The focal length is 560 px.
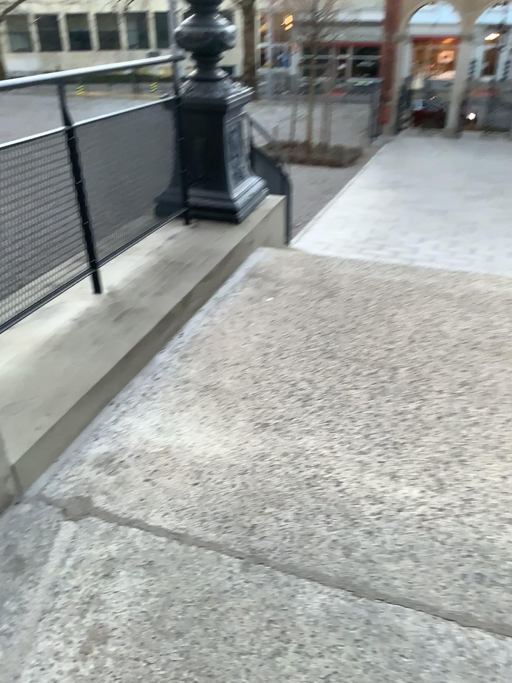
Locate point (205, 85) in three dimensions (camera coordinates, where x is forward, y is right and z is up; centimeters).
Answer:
(356, -31, 157)

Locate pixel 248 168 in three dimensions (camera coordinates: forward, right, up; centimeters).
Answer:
(460, -6, 135)

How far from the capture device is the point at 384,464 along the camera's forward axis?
1996 millimetres

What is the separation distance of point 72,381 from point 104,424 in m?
0.21

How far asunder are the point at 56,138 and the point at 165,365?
1089 millimetres

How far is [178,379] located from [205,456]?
52cm

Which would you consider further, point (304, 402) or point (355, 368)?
point (355, 368)

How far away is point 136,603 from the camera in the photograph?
5.04 feet

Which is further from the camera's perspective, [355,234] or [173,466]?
[355,234]

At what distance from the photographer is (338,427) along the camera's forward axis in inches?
86.1

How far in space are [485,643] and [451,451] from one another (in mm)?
731

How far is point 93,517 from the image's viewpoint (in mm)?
1796

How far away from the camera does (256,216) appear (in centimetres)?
392

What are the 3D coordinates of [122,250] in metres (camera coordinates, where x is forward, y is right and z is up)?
(3.24, -0.76, 0.48)

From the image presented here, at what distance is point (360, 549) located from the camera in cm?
167

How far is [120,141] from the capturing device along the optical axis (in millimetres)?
2877

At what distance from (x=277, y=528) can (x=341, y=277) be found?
1995 millimetres

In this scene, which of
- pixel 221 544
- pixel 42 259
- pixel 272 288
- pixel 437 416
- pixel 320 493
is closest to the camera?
pixel 221 544

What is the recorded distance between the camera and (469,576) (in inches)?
62.6

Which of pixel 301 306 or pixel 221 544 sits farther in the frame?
pixel 301 306

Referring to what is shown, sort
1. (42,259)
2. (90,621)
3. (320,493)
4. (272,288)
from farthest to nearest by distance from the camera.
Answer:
(272,288)
(42,259)
(320,493)
(90,621)

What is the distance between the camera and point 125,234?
10.2ft

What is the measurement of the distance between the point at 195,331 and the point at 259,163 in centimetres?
250
